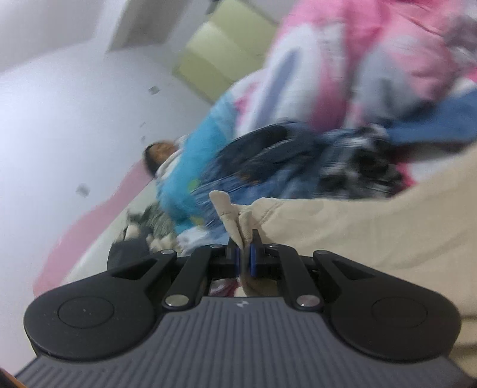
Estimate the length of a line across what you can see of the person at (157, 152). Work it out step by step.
Physical span ≈ 22.5 cm
Edges: (145, 167), (169, 140)
Span in pixels = √((169 - 145)² + (167 - 140)²) = 36 px
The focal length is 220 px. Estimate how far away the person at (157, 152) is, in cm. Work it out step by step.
Distance = focal length × physical span / span in pixels = 220 × 22.5 / 36 = 137.5 cm
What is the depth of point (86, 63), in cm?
155.1
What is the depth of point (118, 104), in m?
1.581
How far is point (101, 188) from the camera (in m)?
1.191
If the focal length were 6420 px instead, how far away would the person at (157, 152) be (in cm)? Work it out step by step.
Distance = focal length × physical span / span in pixels = 6420 × 22.5 / 36 = 4012.5 cm
